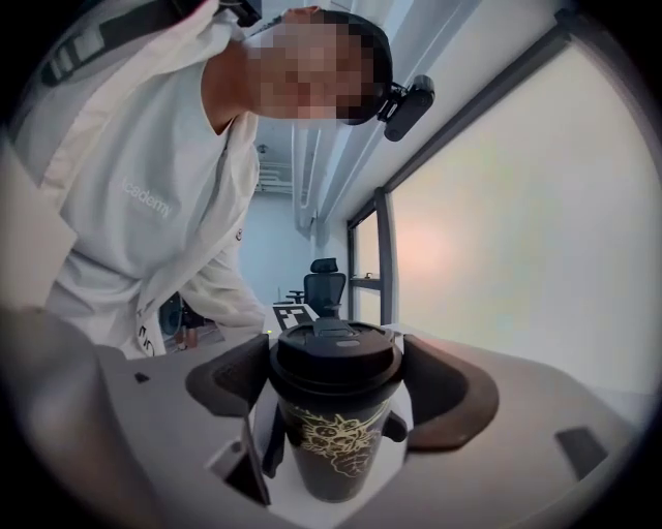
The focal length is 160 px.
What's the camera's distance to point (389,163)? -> 1176 mm.
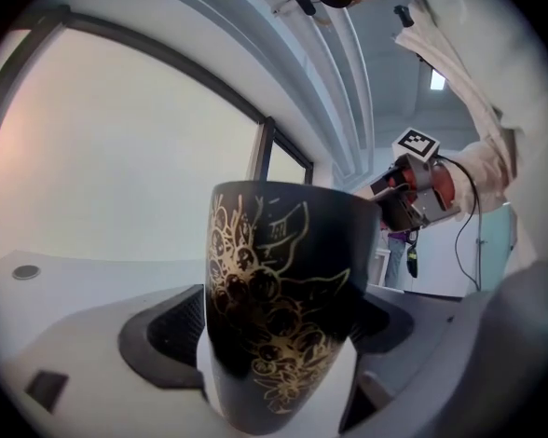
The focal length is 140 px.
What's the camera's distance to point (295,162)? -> 1641 mm.
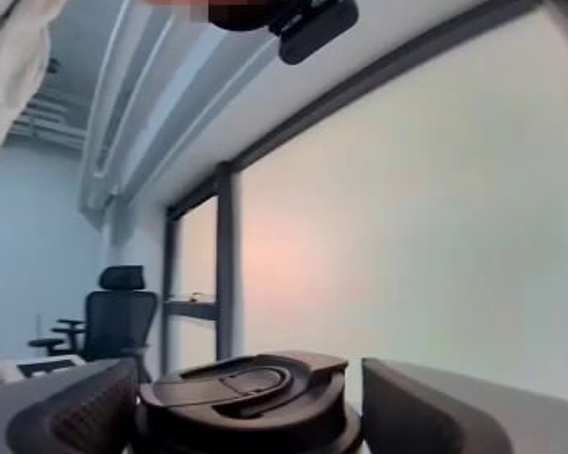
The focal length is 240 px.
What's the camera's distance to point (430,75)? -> 809 mm.
